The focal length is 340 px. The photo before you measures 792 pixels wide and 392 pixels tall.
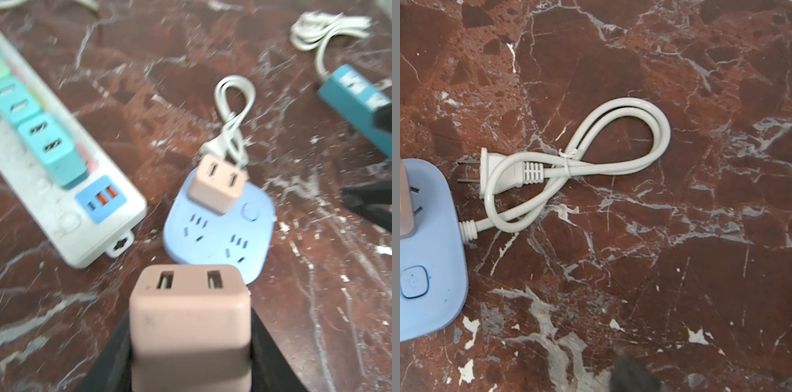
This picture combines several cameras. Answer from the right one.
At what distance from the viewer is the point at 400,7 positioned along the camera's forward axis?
243mm

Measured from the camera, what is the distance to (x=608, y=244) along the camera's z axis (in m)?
0.244

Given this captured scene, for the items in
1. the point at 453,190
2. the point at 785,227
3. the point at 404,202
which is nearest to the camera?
the point at 404,202

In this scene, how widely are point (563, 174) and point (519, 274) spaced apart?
7.0 centimetres

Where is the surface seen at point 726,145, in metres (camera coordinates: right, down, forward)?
(0.088, -0.036, 0.297)

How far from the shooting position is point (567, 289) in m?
0.227

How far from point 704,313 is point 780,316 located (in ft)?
0.154

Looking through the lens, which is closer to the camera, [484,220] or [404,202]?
[404,202]

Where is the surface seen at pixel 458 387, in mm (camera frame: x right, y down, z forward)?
(-79, 106, 189)

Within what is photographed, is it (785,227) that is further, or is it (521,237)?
(785,227)

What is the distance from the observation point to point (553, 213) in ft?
0.781

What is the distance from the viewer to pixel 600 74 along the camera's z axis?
0.928ft

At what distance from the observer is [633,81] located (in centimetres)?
29.0

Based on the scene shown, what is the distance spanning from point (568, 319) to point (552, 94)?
0.502 ft

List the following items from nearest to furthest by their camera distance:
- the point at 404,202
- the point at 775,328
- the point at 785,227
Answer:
1. the point at 404,202
2. the point at 775,328
3. the point at 785,227

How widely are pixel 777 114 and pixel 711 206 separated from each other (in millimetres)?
95

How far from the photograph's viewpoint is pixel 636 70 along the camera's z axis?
0.294 metres

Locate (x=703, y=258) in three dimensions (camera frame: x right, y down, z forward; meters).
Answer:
(0.064, 0.038, 0.263)

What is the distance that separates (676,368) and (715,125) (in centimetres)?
16.4

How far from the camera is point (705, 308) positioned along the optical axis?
0.831 ft

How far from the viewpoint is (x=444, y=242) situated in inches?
7.09

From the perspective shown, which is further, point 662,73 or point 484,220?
point 662,73

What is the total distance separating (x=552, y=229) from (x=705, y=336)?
4.29 inches
